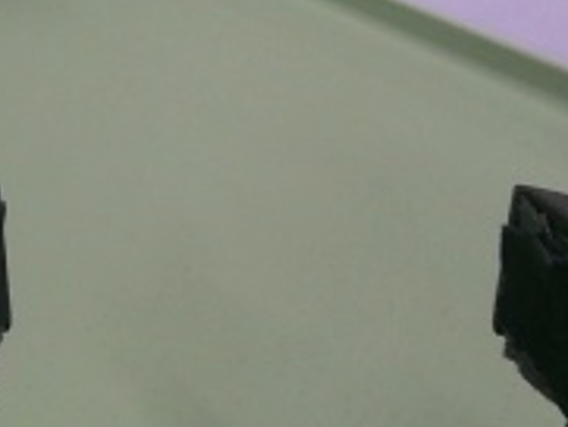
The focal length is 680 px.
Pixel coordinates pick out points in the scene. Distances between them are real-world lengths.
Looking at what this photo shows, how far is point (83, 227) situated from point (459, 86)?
5.71 inches

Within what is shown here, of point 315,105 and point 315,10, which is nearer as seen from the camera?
point 315,105

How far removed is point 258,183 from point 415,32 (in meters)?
0.092

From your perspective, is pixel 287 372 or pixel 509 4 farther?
pixel 509 4

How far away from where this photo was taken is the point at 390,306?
206mm

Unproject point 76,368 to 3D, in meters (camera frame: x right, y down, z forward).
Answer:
(-0.062, 0.046, 0.199)

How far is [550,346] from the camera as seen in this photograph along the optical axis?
9.1 cm

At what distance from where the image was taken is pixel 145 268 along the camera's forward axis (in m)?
0.219

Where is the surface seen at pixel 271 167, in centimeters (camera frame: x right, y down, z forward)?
(-0.5, -1.6, 24.1)

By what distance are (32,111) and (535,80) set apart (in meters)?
0.189

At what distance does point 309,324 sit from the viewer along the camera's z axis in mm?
204

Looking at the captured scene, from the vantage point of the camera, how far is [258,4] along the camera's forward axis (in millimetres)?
296

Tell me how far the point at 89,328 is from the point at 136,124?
0.284 feet

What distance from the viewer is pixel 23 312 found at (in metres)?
0.211

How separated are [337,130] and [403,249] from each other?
0.177 feet

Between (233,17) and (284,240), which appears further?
(233,17)

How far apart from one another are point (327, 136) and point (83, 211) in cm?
9.1

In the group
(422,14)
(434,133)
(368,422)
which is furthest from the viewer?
(422,14)

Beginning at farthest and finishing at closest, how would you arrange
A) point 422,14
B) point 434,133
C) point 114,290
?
point 422,14 > point 434,133 > point 114,290

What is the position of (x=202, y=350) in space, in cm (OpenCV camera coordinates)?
(-2.5, 4.0, 20.1)

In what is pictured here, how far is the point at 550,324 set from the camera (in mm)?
91

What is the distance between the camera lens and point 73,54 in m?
0.285

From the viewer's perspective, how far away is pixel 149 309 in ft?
0.689
